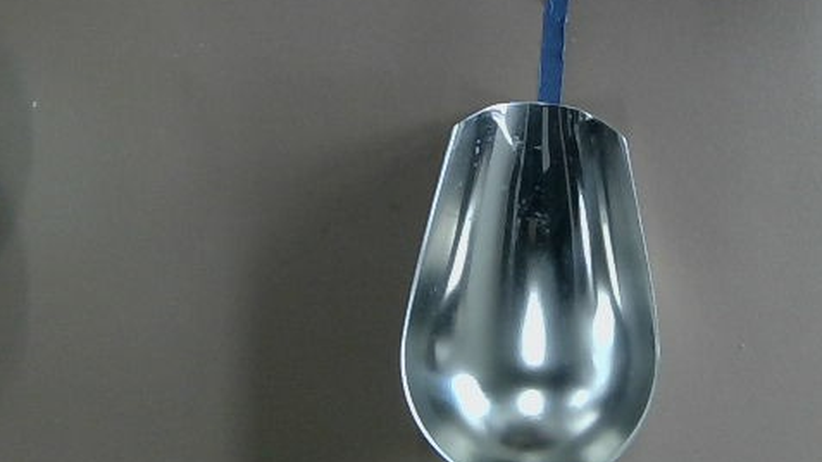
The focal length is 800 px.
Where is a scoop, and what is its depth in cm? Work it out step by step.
Position in the image: (531, 350)
Edge pixels: (404, 334), (655, 334)
Apparent span = 655 - 404 = 251 px
Physical span ≈ 10.1 cm
Depth = focal length · physical span / apparent span = 800 · 10.1 / 251 = 32.2 cm
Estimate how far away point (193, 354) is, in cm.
35.1
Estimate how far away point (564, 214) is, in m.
0.323
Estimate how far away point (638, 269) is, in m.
0.325
